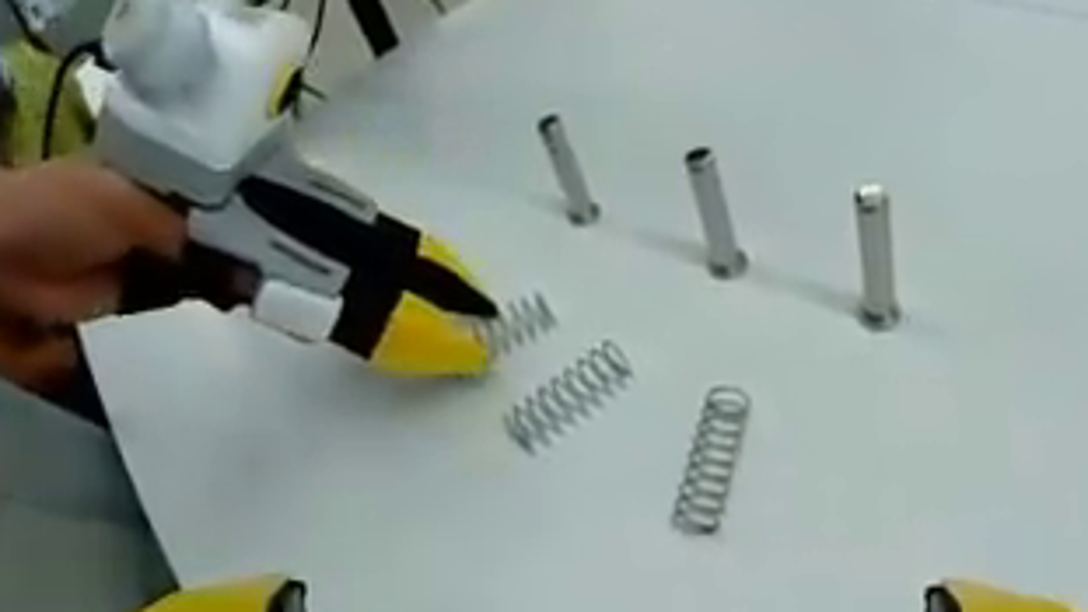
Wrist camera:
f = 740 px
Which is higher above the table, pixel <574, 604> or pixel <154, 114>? pixel <154, 114>
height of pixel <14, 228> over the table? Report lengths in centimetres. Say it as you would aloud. sixteen centimetres
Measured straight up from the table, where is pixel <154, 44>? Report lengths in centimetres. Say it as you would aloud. eighteen centimetres
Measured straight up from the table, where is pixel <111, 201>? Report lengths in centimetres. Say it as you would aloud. fourteen centimetres
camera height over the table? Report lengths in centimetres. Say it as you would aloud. twenty-one centimetres
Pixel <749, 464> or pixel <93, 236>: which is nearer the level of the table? pixel <749, 464>
